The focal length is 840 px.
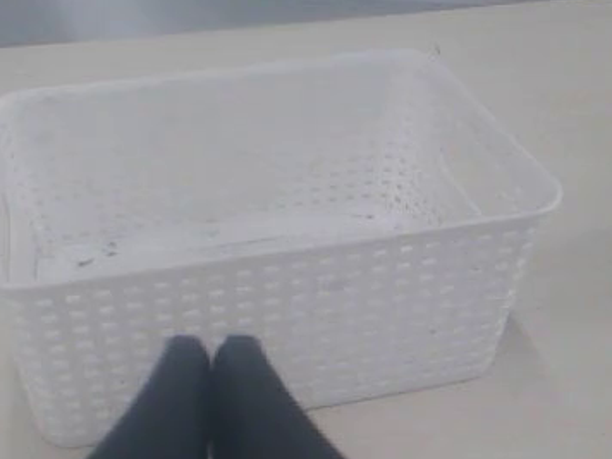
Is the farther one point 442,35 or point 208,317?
point 442,35

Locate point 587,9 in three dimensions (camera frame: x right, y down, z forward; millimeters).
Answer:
(224, -177, 705)

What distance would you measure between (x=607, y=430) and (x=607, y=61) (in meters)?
0.348

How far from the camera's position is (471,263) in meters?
0.320

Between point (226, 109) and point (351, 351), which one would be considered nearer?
point (351, 351)

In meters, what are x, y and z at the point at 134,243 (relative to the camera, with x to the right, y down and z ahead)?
(-0.089, 0.007, 0.436)

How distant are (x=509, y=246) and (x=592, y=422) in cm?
8.7

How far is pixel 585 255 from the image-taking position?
440mm

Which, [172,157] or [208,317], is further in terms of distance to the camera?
[172,157]

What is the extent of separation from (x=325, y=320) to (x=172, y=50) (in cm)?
39.1

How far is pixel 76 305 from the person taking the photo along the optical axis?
0.280m

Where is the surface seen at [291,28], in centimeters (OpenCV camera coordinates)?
(-1.2, -16.6, 69.3)

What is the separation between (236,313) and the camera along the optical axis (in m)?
0.307

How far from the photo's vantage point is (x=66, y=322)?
0.934 ft

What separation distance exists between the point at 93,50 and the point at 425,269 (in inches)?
16.91

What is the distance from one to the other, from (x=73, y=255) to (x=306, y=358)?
157 millimetres

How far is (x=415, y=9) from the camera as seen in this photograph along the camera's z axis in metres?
0.810

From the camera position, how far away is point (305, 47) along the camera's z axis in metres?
0.658

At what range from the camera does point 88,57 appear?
2.119ft

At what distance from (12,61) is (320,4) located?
0.301 m

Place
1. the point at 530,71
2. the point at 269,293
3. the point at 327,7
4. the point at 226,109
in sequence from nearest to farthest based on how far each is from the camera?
the point at 269,293, the point at 226,109, the point at 530,71, the point at 327,7

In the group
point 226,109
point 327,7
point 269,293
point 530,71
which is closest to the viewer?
point 269,293

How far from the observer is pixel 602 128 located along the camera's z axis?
0.546 metres
